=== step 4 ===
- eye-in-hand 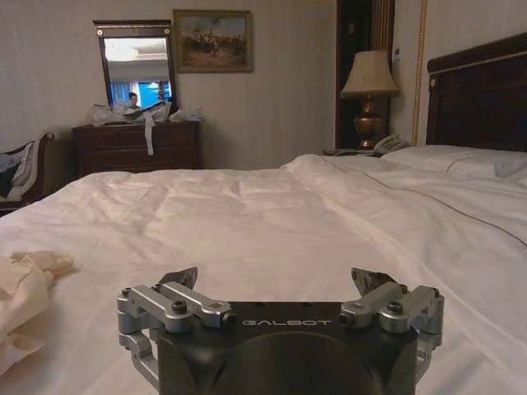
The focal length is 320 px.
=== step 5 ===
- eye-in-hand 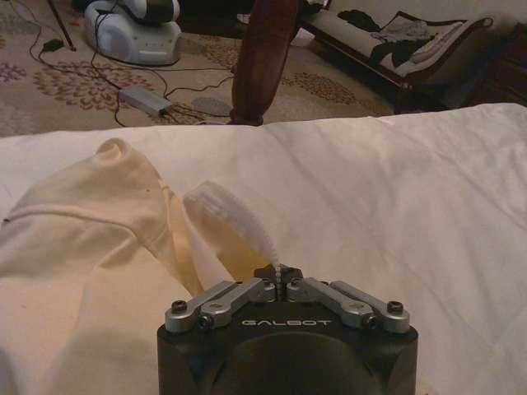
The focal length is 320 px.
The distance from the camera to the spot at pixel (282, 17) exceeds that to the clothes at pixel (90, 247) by 0.39 meters.
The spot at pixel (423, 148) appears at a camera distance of 0.61 meters.
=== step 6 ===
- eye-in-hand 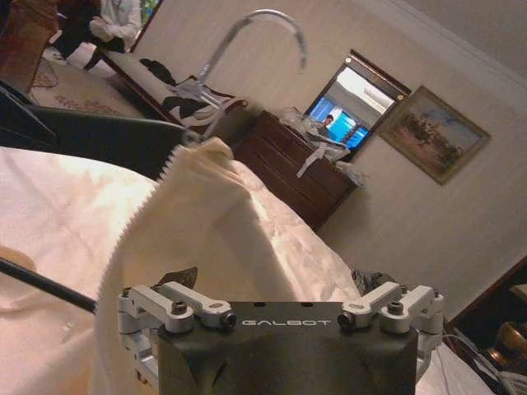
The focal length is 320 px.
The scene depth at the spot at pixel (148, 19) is 4.16 meters.
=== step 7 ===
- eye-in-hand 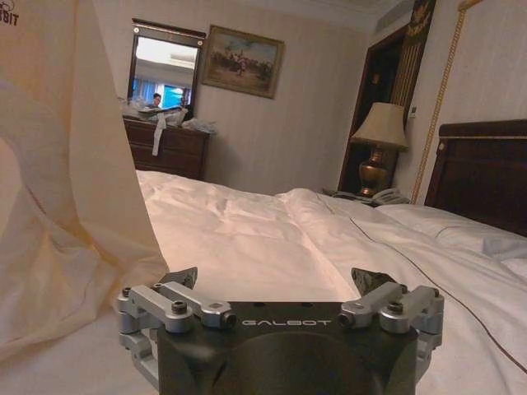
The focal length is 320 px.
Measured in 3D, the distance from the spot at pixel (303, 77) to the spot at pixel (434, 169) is 2.10 meters.
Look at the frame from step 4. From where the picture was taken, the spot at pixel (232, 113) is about 3.68 meters away.
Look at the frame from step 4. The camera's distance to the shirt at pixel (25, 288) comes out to 0.45 meters.
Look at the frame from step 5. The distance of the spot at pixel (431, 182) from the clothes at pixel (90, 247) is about 0.49 meters.
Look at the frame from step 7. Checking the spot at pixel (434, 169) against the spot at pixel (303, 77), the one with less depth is the spot at pixel (434, 169).
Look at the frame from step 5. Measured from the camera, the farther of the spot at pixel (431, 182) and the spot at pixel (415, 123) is the spot at pixel (415, 123).
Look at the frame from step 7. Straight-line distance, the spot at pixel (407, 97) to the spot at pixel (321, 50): 1.41 meters.
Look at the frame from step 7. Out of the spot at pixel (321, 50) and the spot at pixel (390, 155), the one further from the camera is the spot at pixel (321, 50).
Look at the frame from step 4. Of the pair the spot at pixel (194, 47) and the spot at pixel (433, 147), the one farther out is the spot at pixel (194, 47).
